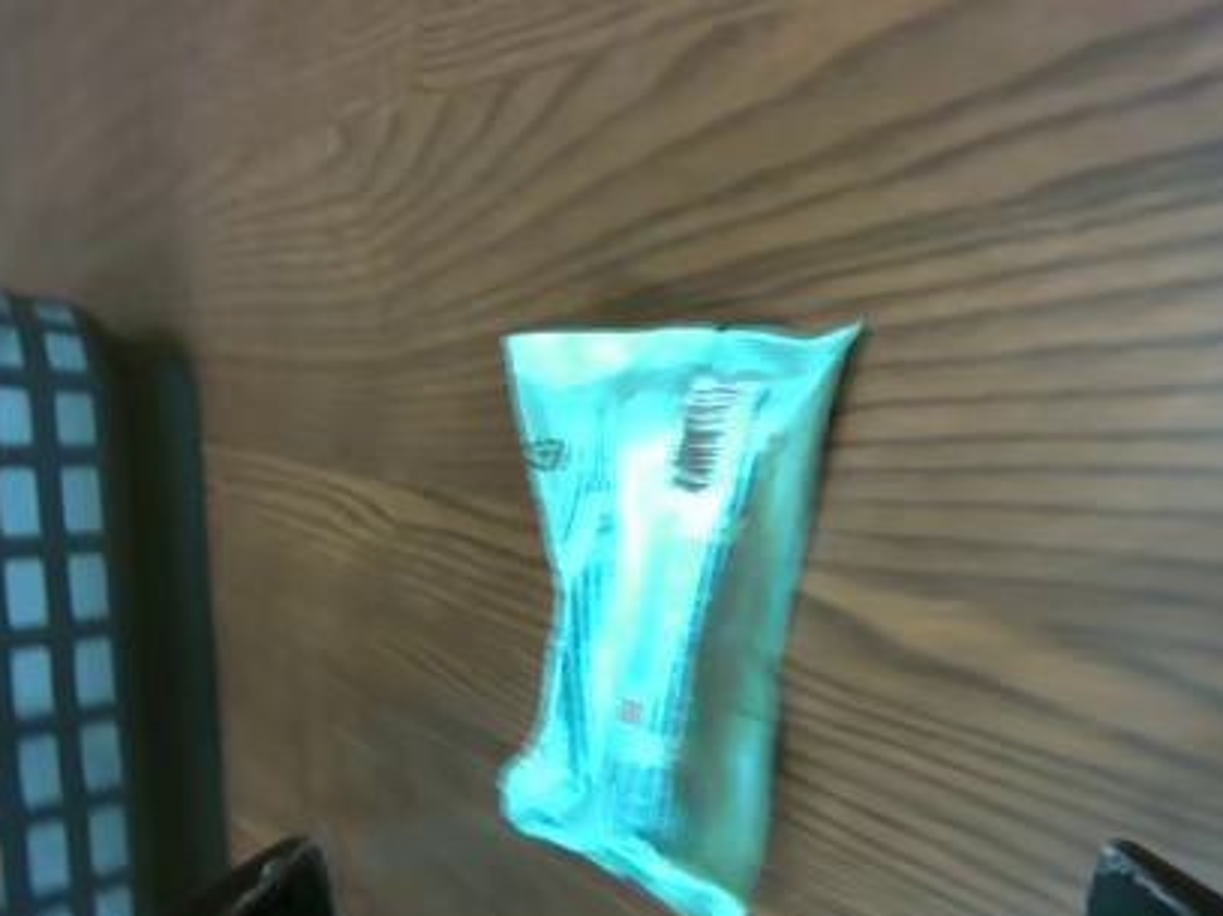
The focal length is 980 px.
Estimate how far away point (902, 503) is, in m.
0.197
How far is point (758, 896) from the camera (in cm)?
23.3
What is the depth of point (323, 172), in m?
0.352
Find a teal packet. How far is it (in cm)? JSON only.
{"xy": [674, 415], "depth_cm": 20.2}
